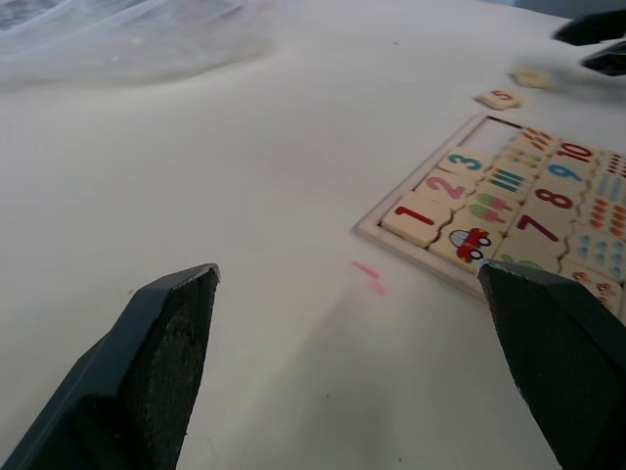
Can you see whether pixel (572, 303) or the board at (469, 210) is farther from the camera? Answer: board at (469, 210)
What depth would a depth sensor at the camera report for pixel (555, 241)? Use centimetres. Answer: 19.9
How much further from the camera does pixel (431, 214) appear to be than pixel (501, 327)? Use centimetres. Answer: 11.6
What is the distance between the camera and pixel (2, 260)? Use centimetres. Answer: 16.5
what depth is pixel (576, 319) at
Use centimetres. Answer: 6.6
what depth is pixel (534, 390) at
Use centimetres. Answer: 7.9
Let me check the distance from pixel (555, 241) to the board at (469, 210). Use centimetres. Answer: 4.6
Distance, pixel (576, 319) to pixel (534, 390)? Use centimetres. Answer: 2.2
